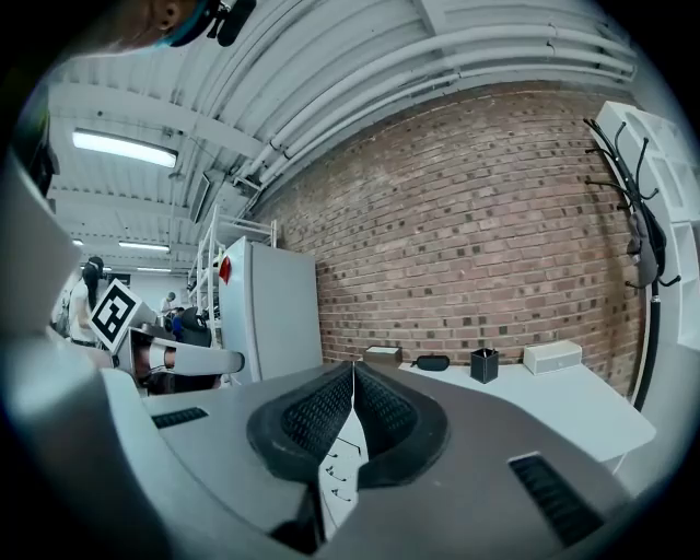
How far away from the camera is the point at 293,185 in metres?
1.588

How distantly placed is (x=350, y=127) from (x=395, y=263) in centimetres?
128.2

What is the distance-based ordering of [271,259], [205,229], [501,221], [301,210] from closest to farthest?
1. [501,221]
2. [271,259]
3. [301,210]
4. [205,229]

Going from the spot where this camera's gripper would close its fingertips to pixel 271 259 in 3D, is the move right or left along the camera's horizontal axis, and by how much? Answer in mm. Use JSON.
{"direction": "left", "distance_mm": 477}

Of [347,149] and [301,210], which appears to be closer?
[347,149]

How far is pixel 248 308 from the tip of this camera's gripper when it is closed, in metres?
0.857

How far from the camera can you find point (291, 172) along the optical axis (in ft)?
5.296

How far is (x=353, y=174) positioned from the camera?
3.786 ft

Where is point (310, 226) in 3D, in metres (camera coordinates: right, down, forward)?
(-0.377, -0.474, 1.386)

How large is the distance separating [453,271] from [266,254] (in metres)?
1.040

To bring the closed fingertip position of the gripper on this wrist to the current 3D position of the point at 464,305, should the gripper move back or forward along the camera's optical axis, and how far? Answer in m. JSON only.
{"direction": "forward", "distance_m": 0.640}

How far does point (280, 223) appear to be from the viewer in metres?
1.662

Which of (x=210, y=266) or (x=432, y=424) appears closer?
(x=432, y=424)

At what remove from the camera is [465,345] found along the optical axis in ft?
2.386

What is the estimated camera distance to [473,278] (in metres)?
0.728

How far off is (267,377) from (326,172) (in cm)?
163.1

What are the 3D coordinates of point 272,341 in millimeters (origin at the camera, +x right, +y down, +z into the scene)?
(-456, 348, 855)

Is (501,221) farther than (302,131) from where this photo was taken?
No

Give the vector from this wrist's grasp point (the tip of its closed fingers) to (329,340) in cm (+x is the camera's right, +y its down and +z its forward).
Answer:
(-17.2, 40.8, 111.3)

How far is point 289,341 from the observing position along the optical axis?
0.948 m

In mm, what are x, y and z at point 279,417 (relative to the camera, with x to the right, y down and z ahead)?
(-28, 51, 48)

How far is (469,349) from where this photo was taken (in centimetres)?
71.2

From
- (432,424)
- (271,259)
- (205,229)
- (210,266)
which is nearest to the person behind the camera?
(432,424)

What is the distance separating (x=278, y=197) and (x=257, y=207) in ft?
1.928

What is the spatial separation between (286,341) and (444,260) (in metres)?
1.021

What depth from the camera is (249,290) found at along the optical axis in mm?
787

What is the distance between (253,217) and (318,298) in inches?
70.91
